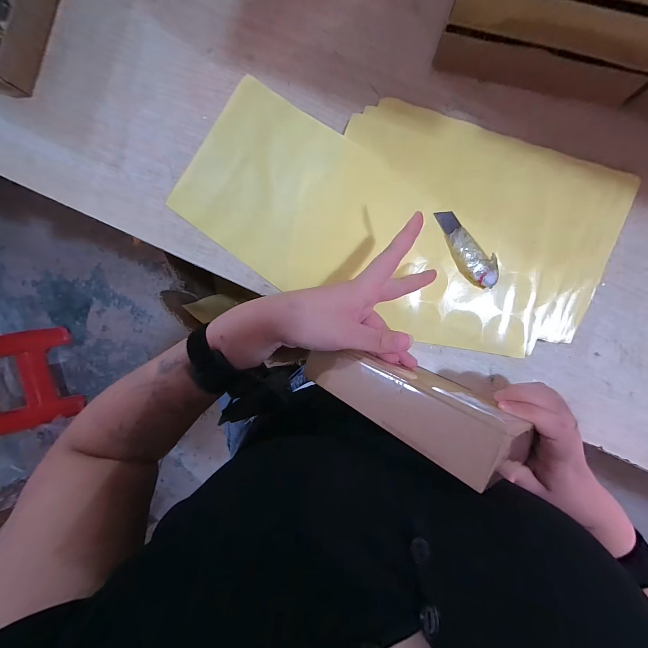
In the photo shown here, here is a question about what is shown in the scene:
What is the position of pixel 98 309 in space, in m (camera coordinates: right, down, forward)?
(-1.015, -0.066, 1.254)

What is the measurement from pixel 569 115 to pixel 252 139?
0.352 meters

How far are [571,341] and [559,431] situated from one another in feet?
0.502

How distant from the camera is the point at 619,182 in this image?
11.44 inches

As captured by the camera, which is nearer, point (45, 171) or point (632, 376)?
point (632, 376)

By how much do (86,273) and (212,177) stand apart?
1.352 meters

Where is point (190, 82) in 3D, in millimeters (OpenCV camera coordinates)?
(-167, -302, 347)

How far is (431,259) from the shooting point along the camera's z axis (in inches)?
12.52

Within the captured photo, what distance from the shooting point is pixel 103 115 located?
36.1 cm

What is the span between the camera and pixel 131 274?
1.227 m

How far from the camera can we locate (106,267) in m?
1.270

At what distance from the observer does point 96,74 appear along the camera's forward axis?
35.9 cm

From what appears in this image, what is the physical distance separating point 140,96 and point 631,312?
2.101ft

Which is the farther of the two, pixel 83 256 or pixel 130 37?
pixel 83 256

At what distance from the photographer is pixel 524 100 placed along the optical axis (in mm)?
309

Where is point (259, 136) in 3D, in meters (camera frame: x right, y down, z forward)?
(-0.078, -0.226, 0.335)

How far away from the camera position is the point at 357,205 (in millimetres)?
322

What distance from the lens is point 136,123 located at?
14.03 inches

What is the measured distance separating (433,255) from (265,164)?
0.226 m

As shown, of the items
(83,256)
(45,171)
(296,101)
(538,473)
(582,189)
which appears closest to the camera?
(538,473)

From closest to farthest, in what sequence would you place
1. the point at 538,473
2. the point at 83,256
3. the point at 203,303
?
1. the point at 538,473
2. the point at 203,303
3. the point at 83,256

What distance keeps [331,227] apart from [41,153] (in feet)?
1.328
